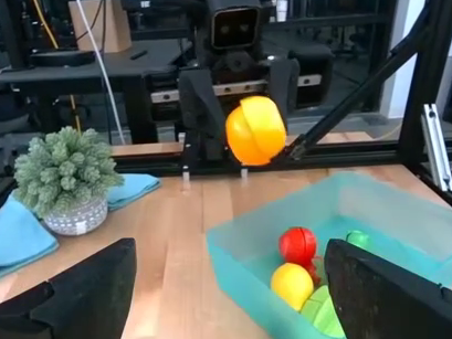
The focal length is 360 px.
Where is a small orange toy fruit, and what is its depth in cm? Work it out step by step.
Position in the image: (256, 135)
Endpoints: (256, 96), (256, 165)
Span in the image = 165 − 96 = 69 px
Real span ≈ 5.8 cm
Depth = focal length × real span ÷ span in the image = 360 × 5.8 ÷ 69 = 30.3 cm
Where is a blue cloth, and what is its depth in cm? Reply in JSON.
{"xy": [13, 240], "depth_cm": 49.4}
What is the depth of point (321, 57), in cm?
35.3
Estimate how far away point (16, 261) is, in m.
0.459
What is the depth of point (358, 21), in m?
3.299
